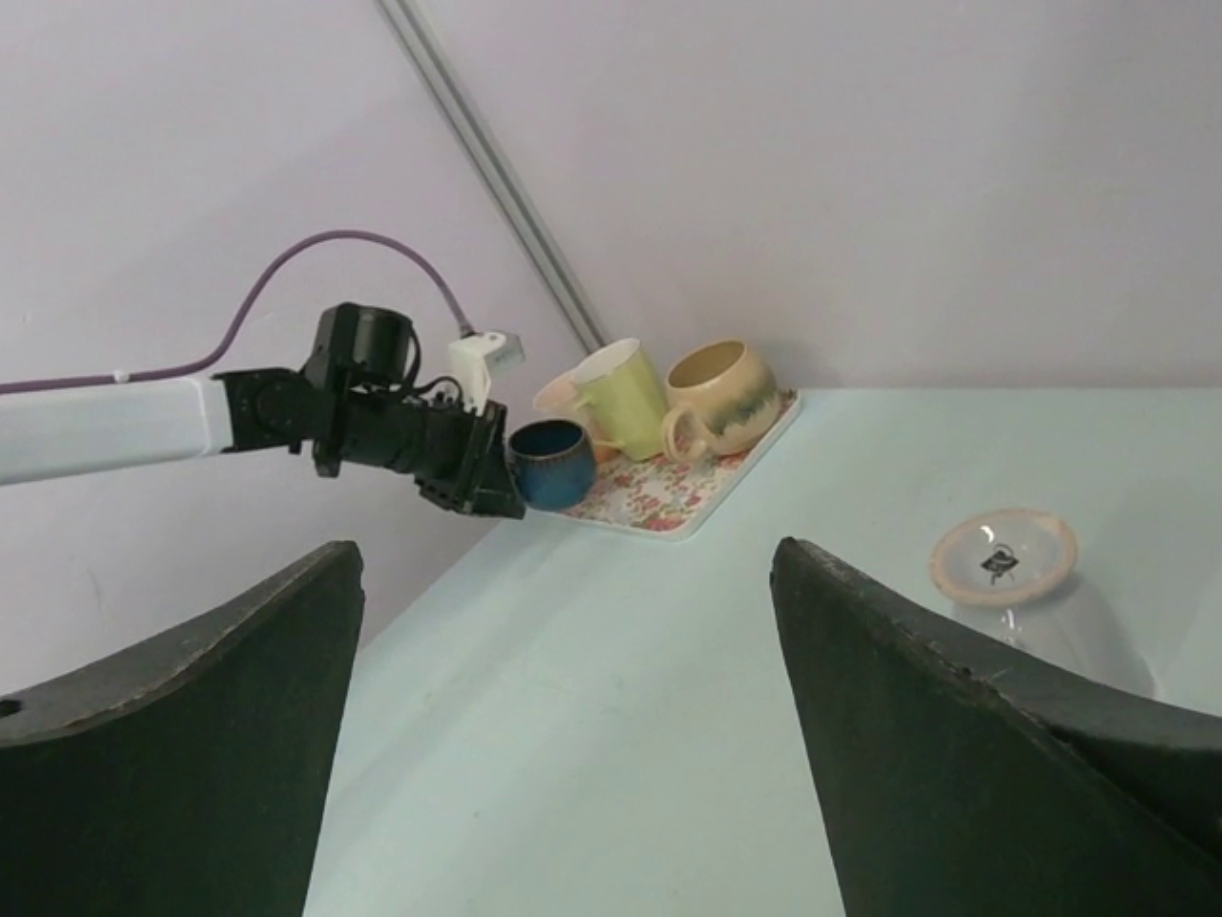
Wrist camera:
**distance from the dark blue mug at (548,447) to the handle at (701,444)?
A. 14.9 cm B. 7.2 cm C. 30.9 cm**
A

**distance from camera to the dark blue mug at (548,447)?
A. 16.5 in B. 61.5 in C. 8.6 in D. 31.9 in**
D

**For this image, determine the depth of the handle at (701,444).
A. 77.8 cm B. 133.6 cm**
A

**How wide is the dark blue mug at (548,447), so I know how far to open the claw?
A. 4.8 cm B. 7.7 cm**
B

